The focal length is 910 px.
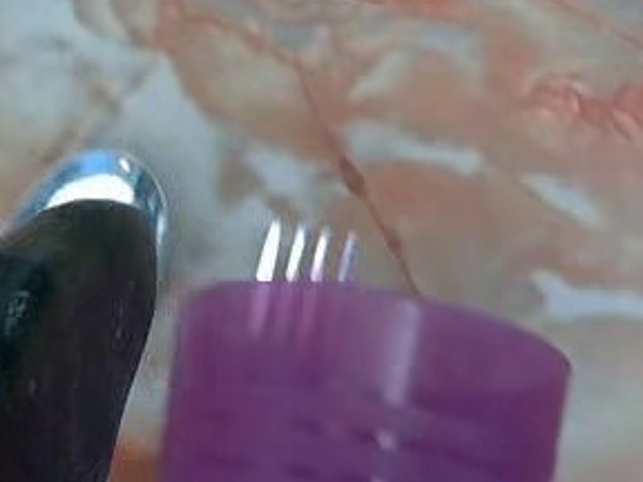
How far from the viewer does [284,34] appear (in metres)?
0.265

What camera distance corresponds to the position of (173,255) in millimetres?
230

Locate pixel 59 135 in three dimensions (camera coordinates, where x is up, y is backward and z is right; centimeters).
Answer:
(2.9, -25.1, -7.1)

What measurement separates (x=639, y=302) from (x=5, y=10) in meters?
0.201

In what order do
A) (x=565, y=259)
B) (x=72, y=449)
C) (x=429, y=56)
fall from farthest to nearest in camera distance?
(x=429, y=56) > (x=565, y=259) > (x=72, y=449)

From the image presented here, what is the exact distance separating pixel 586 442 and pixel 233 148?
4.56 inches

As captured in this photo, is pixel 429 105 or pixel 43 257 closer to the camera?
pixel 43 257

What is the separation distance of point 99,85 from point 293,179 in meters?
0.065

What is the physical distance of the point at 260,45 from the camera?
0.865 feet

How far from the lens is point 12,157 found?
249 millimetres

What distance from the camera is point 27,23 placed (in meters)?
0.273

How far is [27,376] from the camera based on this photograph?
0.068 metres

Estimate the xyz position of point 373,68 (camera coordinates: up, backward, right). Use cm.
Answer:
(4.9, -25.7, 1.5)

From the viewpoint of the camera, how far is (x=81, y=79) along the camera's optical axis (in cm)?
26.1

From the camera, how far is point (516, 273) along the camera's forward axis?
222 millimetres

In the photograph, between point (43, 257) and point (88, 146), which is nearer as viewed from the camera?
point (43, 257)

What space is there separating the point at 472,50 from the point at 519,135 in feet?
0.106

